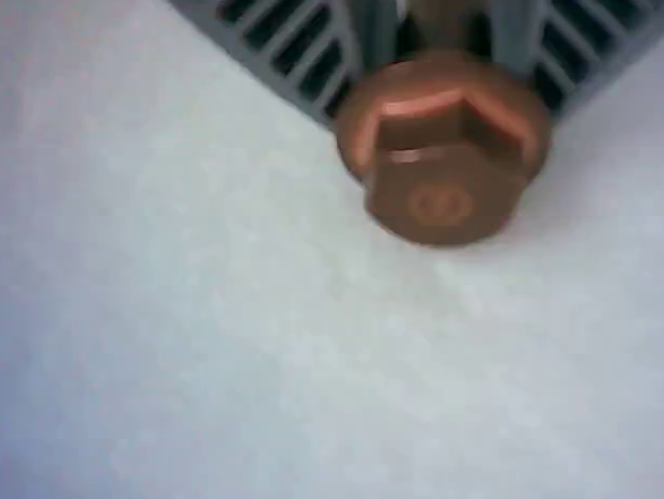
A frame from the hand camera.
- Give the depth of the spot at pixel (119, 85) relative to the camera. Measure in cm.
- About 9.4 cm.
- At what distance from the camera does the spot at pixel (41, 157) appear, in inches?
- About 3.8 in.
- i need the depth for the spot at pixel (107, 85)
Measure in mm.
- About 94 mm.
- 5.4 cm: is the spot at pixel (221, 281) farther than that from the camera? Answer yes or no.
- Yes.
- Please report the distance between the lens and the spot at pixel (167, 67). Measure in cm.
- About 9.4 cm.
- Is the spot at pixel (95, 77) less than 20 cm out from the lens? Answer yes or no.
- Yes.
